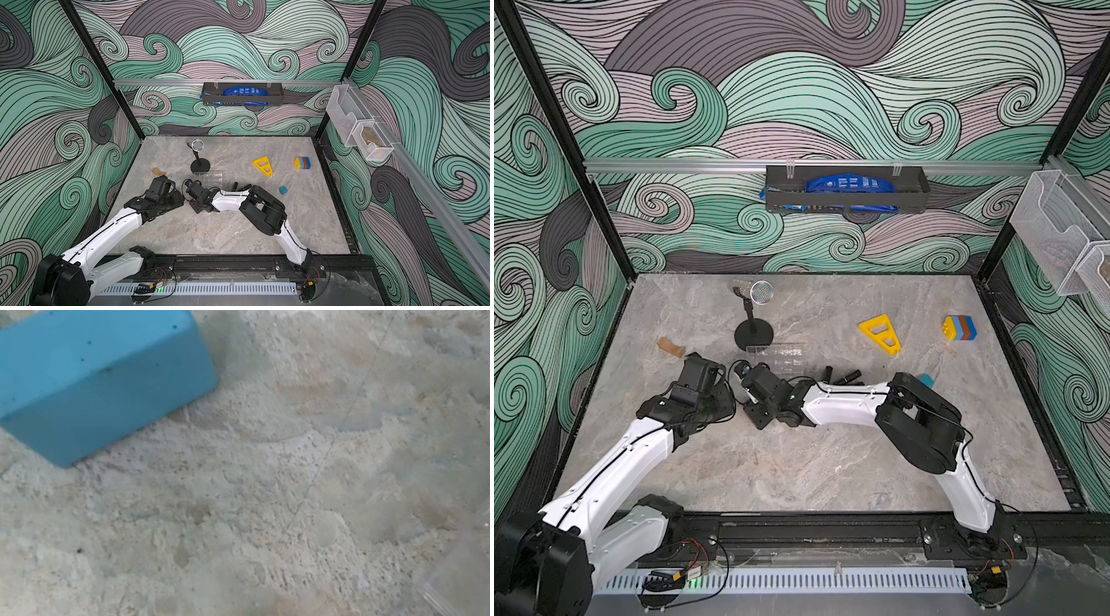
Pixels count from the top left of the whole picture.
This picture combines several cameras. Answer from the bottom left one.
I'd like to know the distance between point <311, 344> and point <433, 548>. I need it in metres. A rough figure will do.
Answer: about 0.07 metres
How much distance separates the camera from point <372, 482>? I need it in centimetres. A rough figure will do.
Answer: about 11 centimetres
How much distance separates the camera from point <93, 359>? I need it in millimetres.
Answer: about 110 millimetres
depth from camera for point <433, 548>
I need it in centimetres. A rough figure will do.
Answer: about 10 centimetres
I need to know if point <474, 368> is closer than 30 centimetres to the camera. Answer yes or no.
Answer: yes
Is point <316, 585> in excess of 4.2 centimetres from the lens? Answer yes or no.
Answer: yes
